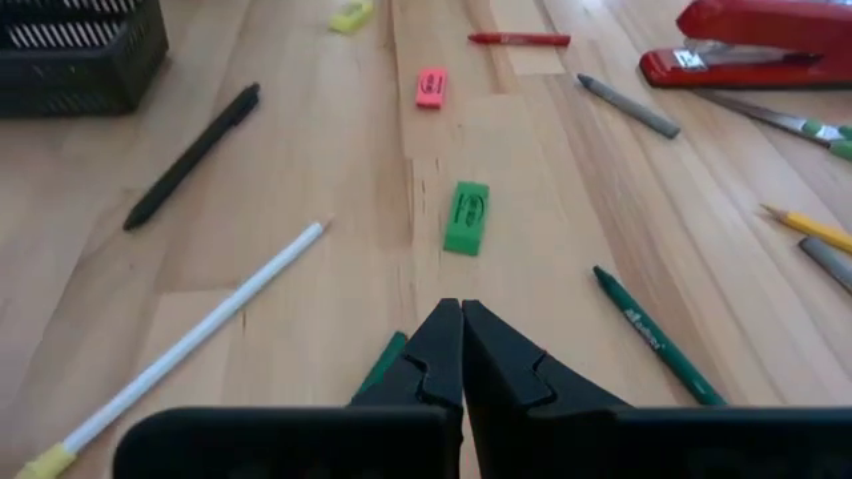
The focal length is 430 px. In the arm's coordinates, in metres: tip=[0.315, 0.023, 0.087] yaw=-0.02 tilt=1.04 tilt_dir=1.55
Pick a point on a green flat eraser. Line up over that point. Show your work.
Green flat eraser: at (466, 217)
Going straight down, the gripper lands at: (447, 428)
Offset right in the picture ~ 0.014 m
Offset up in the picture ~ 0.112 m
Picture right, in the arm's axes = (cos(yaw), sin(yaw)) = (cos(-0.02), sin(-0.02)) = (1.000, -0.020)
Picture up, in the arm's axes = (-sin(yaw), cos(yaw)) = (0.020, 1.000)
Move = offset right * picture right + offset up * picture up = 0.014 * (1.000, -0.020) + 0.112 * (0.020, 1.000) = (0.016, 0.112) m
Target = tip + move = (0.315, 0.023) + (0.016, 0.112) = (0.331, 0.135) m
Distance to move = sqrt(0.016**2 + 0.112**2) = 0.113 m
Lined up before the move (within 0.02 m)? 0.113 >= 0.02, so no
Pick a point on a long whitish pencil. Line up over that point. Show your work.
Long whitish pencil: at (187, 349)
Going straight down, the gripper lands at: (447, 428)
Offset right in the picture ~ -0.123 m
Offset up in the picture ~ 0.035 m
Picture right, in the arm's axes = (cos(yaw), sin(yaw)) = (cos(-0.02), sin(-0.02)) = (1.000, -0.020)
Picture up, in the arm's axes = (-sin(yaw), cos(yaw)) = (0.020, 1.000)
Move = offset right * picture right + offset up * picture up = -0.123 * (1.000, -0.020) + 0.035 * (0.020, 1.000) = (-0.122, 0.037) m
Target = tip + move = (0.315, 0.023) + (-0.122, 0.037) = (0.193, 0.060) m
Distance to move = sqrt((-0.122)**2 + 0.037**2) = 0.127 m
Lined up before the move (within 0.02 m)? 0.127 >= 0.02, so no
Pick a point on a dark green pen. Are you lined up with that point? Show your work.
Dark green pen: at (658, 335)
Going straight down, the gripper lands at: (447, 428)
Offset right in the picture ~ 0.102 m
Offset up in the picture ~ 0.041 m
Picture right, in the arm's axes = (cos(yaw), sin(yaw)) = (cos(-0.02), sin(-0.02)) = (1.000, -0.020)
Picture up, in the arm's axes = (-sin(yaw), cos(yaw)) = (0.020, 1.000)
Move = offset right * picture right + offset up * picture up = 0.102 * (1.000, -0.020) + 0.041 * (0.020, 1.000) = (0.103, 0.039) m
Target = tip + move = (0.315, 0.023) + (0.103, 0.039) = (0.418, 0.062) m
Distance to move = sqrt(0.103**2 + 0.039**2) = 0.110 m
Lined up (within 0.02 m)? 0.110 >= 0.02, so no
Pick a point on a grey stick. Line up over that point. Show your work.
Grey stick: at (629, 107)
Going straight down, the gripper lands at: (447, 428)
Offset right in the picture ~ 0.139 m
Offset up in the picture ~ 0.220 m
Picture right, in the arm's axes = (cos(yaw), sin(yaw)) = (cos(-0.02), sin(-0.02)) = (1.000, -0.020)
Picture up, in the arm's axes = (-sin(yaw), cos(yaw)) = (0.020, 1.000)
Move = offset right * picture right + offset up * picture up = 0.139 * (1.000, -0.020) + 0.220 * (0.020, 1.000) = (0.143, 0.217) m
Target = tip + move = (0.315, 0.023) + (0.143, 0.217) = (0.458, 0.240) m
Distance to move = sqrt(0.143**2 + 0.217**2) = 0.260 m
Lined up before the move (within 0.02 m)? 0.260 >= 0.02, so no
